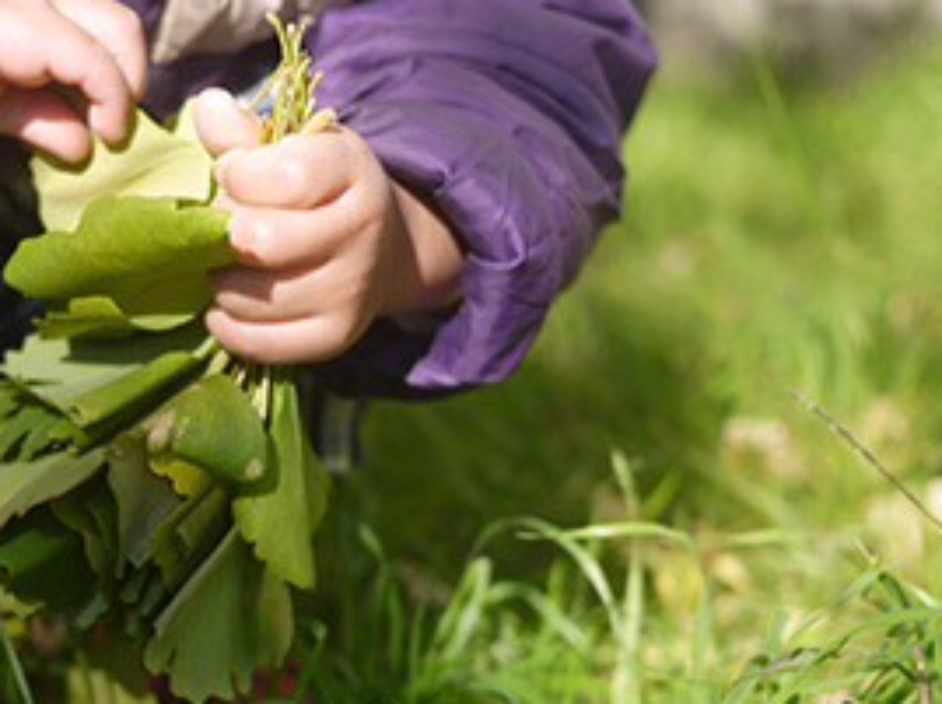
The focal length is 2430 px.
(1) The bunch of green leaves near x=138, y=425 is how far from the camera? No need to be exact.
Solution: 651 mm
